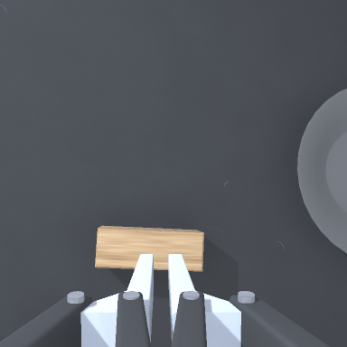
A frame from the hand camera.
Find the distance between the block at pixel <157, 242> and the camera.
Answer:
10.0 inches
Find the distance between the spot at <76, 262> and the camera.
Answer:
11.1 inches
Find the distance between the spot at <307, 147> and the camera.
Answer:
11.6 inches
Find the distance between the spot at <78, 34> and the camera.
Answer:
11.9 inches
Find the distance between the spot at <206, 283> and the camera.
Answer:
11.5 inches
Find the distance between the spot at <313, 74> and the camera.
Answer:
12.7 inches
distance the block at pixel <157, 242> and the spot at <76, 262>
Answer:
3.1 inches
